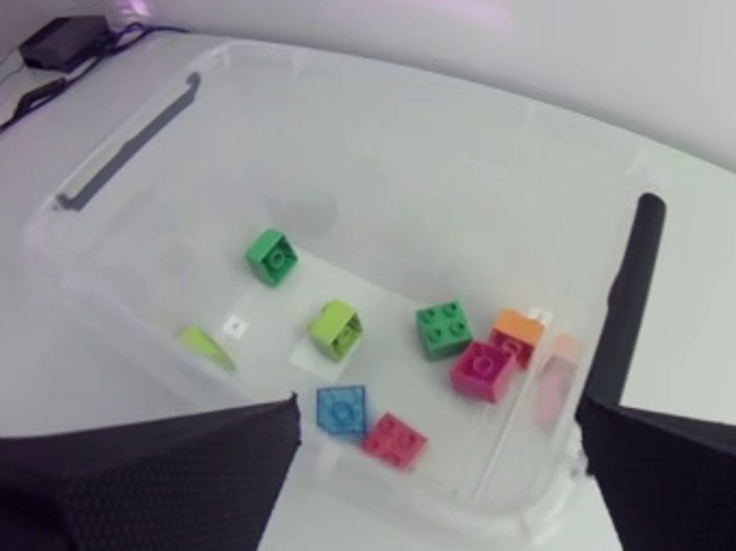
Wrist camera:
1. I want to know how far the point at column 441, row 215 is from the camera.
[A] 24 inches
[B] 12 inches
[B]
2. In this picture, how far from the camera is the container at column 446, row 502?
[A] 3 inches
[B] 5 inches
[B]
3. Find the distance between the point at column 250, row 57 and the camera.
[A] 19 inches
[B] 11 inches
[B]
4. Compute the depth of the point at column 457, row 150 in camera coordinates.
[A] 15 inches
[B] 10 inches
[B]
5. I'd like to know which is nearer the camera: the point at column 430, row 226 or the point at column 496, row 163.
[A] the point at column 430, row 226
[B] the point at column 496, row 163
[B]
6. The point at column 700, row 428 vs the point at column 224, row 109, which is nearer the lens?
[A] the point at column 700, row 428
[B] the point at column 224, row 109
[A]
